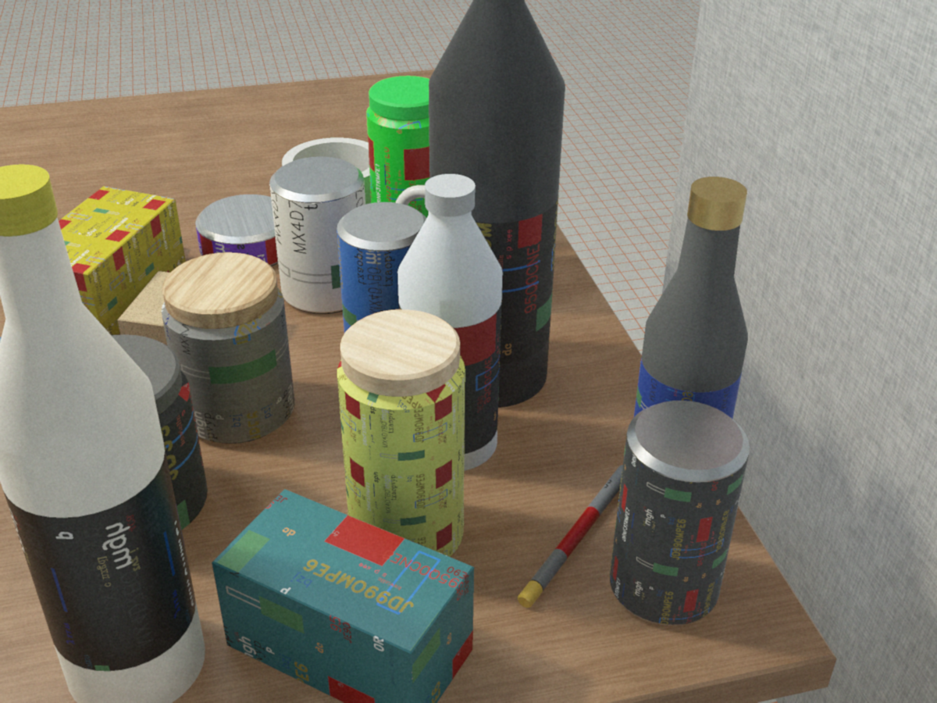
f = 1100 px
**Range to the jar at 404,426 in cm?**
59.9 cm

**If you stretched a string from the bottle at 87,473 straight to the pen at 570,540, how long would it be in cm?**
31.1 cm

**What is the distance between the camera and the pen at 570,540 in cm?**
68.4 cm

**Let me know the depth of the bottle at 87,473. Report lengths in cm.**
48.9 cm

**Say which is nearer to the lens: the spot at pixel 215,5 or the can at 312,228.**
the can at 312,228

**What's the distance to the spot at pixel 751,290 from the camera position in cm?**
135.8 cm

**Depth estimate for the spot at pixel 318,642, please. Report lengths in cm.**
57.7 cm

